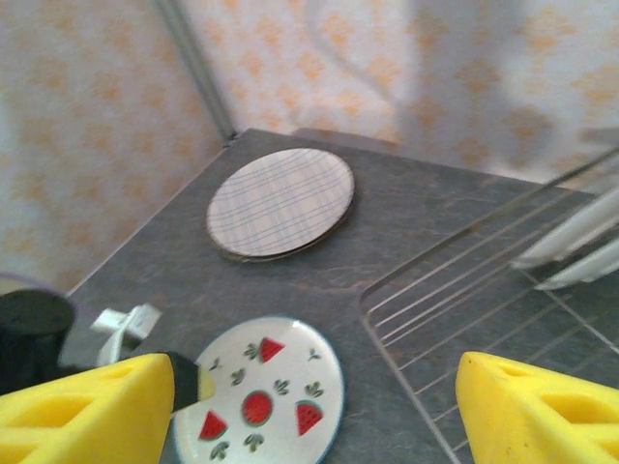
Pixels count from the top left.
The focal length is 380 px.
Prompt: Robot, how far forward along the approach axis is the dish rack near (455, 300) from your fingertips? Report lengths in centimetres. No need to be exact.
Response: 32 cm

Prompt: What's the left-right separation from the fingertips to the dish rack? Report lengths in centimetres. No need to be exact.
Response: Right: 18 cm

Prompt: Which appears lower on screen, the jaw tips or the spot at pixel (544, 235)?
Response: The jaw tips

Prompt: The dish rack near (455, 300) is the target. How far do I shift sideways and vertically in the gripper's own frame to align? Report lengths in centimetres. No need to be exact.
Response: Right: 18 cm, then down: 22 cm

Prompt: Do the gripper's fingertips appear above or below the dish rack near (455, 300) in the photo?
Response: Below

